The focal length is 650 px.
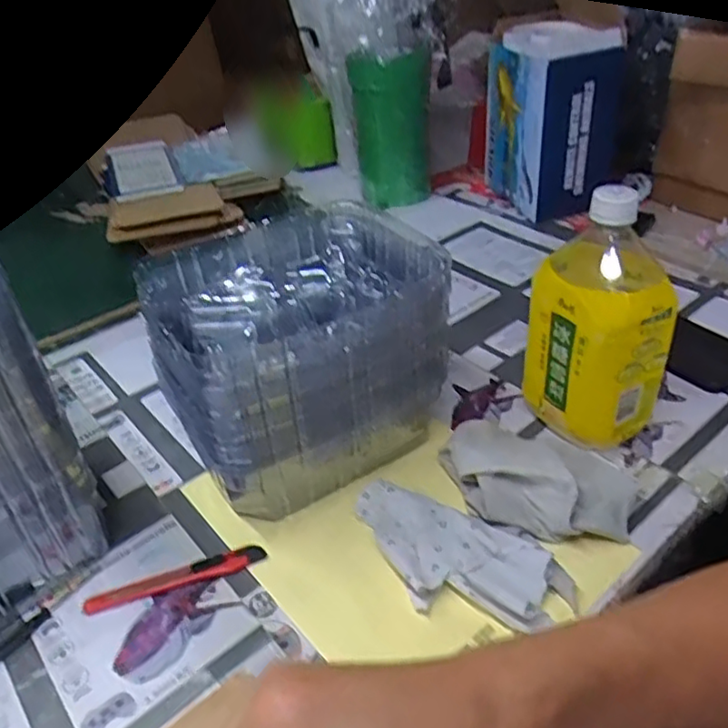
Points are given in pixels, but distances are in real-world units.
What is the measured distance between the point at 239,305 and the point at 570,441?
28.9 cm

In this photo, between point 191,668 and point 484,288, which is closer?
point 191,668

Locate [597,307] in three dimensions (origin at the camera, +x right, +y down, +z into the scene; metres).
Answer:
(0.164, -0.040, 0.455)

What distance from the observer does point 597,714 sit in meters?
0.245

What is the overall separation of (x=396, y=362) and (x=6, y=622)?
12.55 inches

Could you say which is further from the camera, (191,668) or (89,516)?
(89,516)

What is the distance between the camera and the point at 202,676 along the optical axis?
40.2 cm

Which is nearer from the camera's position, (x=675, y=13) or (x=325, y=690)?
(x=325, y=690)

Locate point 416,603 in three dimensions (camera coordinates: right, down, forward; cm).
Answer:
(3.4, 15.7, 42.4)

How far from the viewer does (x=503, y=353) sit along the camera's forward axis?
2.121 ft

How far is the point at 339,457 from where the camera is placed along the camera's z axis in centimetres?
48.8

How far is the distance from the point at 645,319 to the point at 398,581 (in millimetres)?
253

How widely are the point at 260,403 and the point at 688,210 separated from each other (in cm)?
70.9

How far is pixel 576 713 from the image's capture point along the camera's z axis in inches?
9.44

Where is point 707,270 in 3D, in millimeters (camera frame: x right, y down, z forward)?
(400, -108, 755)

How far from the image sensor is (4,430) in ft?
1.256

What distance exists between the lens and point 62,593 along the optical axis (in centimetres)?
46.2

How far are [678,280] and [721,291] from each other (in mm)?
45

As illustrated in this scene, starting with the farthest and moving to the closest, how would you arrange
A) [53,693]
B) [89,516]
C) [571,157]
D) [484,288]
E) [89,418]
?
[571,157], [484,288], [89,418], [89,516], [53,693]

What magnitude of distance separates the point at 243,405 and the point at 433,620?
0.186 metres

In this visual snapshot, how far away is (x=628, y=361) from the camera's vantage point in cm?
47.9

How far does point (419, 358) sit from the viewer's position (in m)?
0.492

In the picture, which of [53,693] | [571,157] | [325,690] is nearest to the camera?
[325,690]
